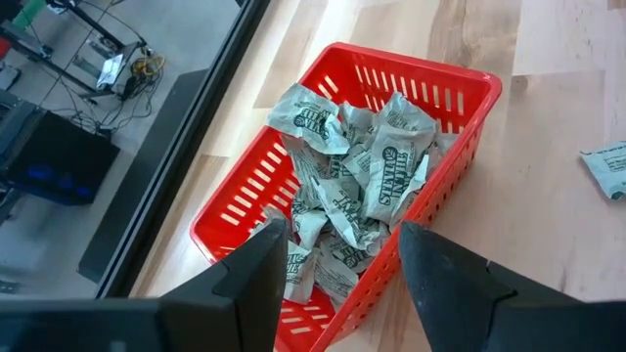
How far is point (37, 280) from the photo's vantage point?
6.587ft

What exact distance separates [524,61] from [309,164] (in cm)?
14.9

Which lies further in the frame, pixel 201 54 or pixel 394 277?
pixel 201 54

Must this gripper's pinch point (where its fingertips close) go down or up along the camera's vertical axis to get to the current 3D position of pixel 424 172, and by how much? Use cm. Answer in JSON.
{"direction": "up", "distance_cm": 2.2}

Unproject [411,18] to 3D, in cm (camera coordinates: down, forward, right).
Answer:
(-13.3, 26.0, 7.9)

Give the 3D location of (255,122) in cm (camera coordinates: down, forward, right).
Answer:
(-5.3, 29.9, -5.7)

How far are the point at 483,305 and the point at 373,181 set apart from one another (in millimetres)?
116

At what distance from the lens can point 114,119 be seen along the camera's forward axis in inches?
97.17

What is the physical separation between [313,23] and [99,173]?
2.33 m

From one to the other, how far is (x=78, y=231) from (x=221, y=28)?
1662 millimetres

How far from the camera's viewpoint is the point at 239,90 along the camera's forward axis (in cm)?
33.6

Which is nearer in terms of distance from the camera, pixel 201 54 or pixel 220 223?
pixel 220 223

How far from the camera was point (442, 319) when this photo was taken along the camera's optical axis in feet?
0.25

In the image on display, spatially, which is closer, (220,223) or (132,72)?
(220,223)

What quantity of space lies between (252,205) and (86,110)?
3.09 metres

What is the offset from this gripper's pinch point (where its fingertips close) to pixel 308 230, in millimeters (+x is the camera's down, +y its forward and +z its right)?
(10, 69, -14)

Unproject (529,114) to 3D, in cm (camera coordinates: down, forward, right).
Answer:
(-3.7, 18.1, 12.3)

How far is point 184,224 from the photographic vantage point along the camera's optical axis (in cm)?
28.5

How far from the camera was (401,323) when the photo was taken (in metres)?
0.17

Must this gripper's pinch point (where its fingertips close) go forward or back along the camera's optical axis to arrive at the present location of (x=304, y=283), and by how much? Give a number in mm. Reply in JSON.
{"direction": "forward", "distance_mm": 62}

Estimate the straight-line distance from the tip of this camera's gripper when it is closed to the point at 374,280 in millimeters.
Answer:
38

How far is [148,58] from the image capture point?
254.4 cm

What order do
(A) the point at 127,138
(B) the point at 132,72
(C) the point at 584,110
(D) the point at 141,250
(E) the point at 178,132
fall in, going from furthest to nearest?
(B) the point at 132,72 → (A) the point at 127,138 → (E) the point at 178,132 → (D) the point at 141,250 → (C) the point at 584,110

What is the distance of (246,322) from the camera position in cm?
6.3

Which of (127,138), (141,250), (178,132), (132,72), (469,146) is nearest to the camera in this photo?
(469,146)

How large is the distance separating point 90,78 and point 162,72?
2.680ft

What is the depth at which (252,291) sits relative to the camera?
6.6cm
